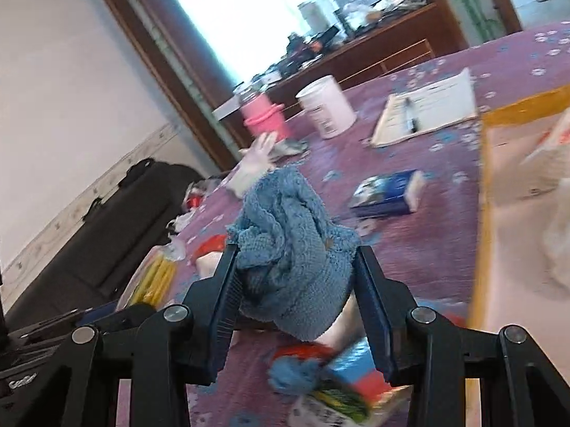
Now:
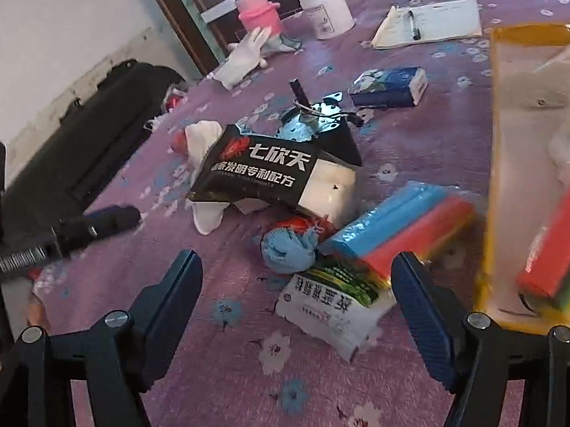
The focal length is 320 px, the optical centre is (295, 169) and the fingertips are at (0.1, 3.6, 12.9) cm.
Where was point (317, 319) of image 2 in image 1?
out of view
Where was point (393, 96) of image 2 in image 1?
[391, 207]
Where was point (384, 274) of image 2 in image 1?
[374, 396]
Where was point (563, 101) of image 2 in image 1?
[555, 184]
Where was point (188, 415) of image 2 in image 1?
out of view
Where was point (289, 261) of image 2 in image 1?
[291, 389]
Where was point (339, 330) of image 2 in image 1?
out of view
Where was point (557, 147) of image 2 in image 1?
[549, 240]
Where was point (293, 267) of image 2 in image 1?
[296, 391]
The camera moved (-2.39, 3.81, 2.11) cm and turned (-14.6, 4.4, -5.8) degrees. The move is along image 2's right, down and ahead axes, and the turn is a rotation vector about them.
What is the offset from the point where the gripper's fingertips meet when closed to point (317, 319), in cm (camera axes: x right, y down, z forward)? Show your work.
In image 1: out of view, so can't triangulate
Depth ≈ 15.4 cm
Right of the camera ≈ 1.2 cm
Down from the camera ≈ 7.9 cm
From the fingertips = (right, down, depth) - fingertips = (1.2, 7.9, 15.4) - (0.1, 3.6, 12.9) = (1.1, 4.3, 2.5) cm
Is that point where the fingertips would close? no
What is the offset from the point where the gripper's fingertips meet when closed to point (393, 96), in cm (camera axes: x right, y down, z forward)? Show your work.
In image 1: (391, 207)
Lens distortion: too large to triangulate
Depth ≈ 30.5 cm
Right of the camera ≈ 9.9 cm
Down from the camera ≈ -7.4 cm
From the fingertips = (right, down, depth) - fingertips = (9.9, -7.4, 30.5) - (0.1, 3.6, 12.9) = (9.8, -11.0, 17.6) cm
Is that point where the fingertips would close? no
